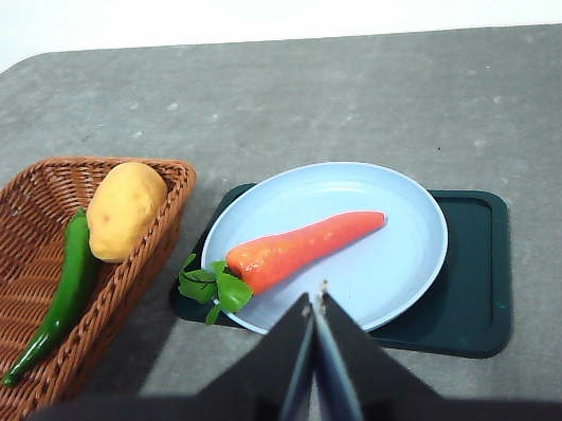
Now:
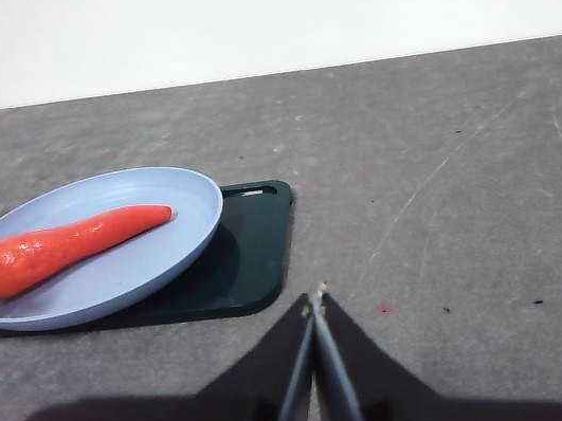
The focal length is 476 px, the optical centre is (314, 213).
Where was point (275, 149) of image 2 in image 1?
[477, 143]
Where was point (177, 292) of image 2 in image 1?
[405, 317]
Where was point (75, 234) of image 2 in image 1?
[310, 241]
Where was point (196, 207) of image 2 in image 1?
[409, 217]
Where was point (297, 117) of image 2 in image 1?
[497, 99]
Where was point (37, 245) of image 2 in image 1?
[280, 251]
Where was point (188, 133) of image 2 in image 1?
[377, 106]
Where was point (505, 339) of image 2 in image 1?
out of view
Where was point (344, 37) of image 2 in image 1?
out of view
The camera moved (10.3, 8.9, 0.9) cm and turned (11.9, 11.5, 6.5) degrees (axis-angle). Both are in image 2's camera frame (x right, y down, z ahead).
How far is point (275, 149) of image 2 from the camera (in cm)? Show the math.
Same point in image 1: (477, 143)
Lens distortion: small
With the camera's turn undone = (477, 143) rotated by (-11.9, -11.5, -6.5) degrees = (372, 232)
Disparity in x = 372 - 275 = 97 px
Pixels from centre = 372 - 314 = 58 px
Depth = (focal length * move right - pixels from centre * move ahead) / disparity = (476 * 10.3 - 58 * 0.9) / 97 = (4902.8 - 52.2) / 97 = 4850.6 / 97 = 50.0 cm
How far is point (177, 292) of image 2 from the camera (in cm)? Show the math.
Same point in image 1: (405, 317)
Lens distortion: small
With the camera's turn undone = (405, 317) rotated by (-11.9, -11.5, -6.5) degrees = (329, 417)
Disparity in x = 329 - 177 = 152 px
Pixels from centre = 329 - 314 = 15 px
Depth = (focal length * move right - pixels from centre * move ahead) / disparity = (476 * 10.3 - 15 * 0.9) / 152 = (4902.8 - 13.5) / 152 = 4889.3 / 152 = 32.2 cm
